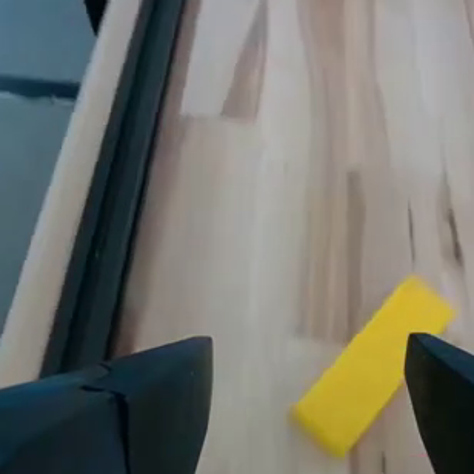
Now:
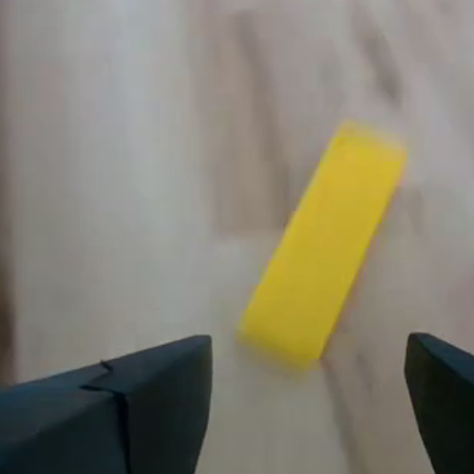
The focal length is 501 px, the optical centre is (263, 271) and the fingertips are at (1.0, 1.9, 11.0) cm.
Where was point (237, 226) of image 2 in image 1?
[310, 335]
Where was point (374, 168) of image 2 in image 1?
[428, 315]
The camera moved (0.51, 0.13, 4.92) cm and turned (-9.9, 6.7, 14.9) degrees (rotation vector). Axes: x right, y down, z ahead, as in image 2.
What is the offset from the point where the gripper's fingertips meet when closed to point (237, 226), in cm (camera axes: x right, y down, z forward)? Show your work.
Match in image 1: (310, 335)
Lens distortion: small
Without the rotation = (310, 335) rotated by (9.9, -6.7, -14.9) degrees = (255, 242)
Parallax in x = 255 - 237 = 18 px
Pixels from centre = 255 - 263 = -8 px
Depth = (focal length * move right - pixels from centre * move ahead) / parallax = (501 * 0.51 - (-8) * 4.92) / 18 = (255.51 - (-39.36)) / 18 = 294.87 / 18 = 16.4 cm
Right of the camera = (x - centre x) * depth / focal length = (237 - 263) * 16.4 / 501 = -0.9 cm
Down from the camera = (y - centre y) * depth / focal length = (226 - 271) * 16.4 / 501 = -1.5 cm
Offset = (right, down, depth) - fingertips = (-0.9, -1.5, 16.4) - (1.0, 1.9, 11.0) = (-1.9, -3.4, 5.4) cm
Would closing now pinch that exact spot? no
